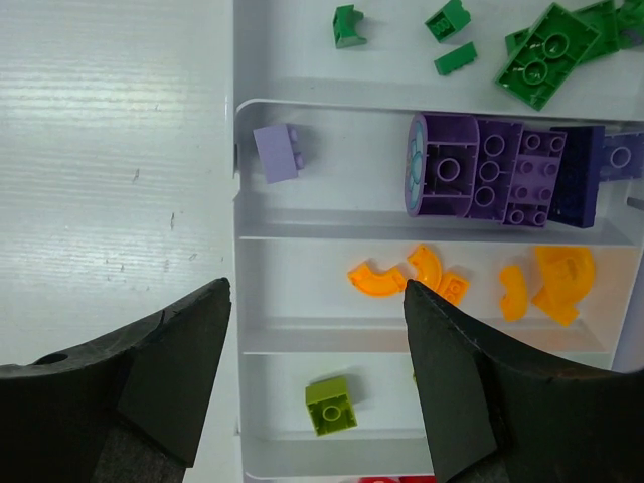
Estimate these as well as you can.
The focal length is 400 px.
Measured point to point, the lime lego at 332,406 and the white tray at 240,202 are 16.0 cm apart.
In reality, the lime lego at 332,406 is 3.2 cm wide.
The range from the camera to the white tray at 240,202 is 25.2 cm.
